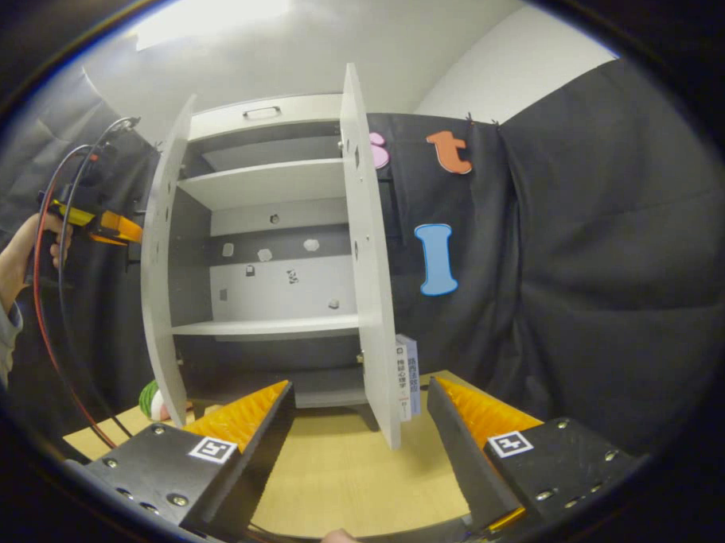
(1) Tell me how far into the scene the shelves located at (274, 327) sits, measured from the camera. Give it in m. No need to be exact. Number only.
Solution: 0.53
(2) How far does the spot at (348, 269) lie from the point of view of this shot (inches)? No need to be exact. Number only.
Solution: 33
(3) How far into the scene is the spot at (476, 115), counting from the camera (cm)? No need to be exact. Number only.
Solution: 122
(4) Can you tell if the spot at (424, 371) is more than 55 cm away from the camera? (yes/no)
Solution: yes
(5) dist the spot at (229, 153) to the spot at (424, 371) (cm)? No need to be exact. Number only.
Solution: 117
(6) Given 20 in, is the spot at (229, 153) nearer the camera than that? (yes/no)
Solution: no
